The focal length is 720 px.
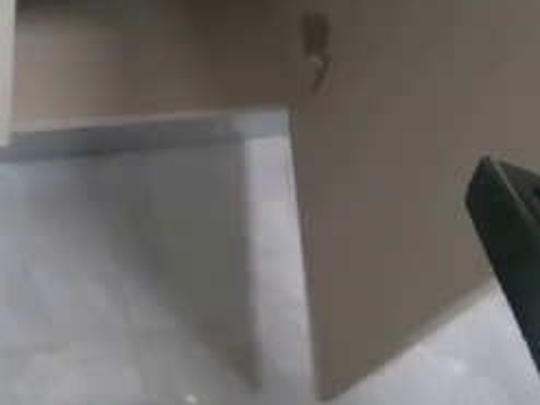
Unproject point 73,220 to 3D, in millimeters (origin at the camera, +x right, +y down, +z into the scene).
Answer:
(-255, 22, 907)

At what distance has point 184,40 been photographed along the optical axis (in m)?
0.960

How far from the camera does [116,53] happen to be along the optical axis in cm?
90.8

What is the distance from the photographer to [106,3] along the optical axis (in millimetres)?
947

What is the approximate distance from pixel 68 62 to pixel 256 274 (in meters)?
0.372

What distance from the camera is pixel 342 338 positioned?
2.904ft

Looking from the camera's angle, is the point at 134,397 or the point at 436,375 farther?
the point at 436,375

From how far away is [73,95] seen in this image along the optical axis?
84.4 cm

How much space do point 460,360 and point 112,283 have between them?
19.14 inches

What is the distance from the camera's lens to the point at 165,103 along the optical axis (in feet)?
2.900

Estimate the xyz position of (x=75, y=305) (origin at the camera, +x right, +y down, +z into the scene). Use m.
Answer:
(-0.241, 0.127, 0.864)

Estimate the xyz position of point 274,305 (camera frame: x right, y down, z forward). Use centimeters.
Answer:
(0.4, 13.6, 96.2)

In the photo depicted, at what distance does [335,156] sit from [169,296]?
273mm

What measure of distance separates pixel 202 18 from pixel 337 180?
30.8cm

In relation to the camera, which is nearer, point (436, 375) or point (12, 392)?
point (12, 392)

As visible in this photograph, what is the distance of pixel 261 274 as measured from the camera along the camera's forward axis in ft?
3.202

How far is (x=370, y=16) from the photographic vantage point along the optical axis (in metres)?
0.797

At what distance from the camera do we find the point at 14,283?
84.6cm

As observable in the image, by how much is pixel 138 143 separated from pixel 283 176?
219 millimetres

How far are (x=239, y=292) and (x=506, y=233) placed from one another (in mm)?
826
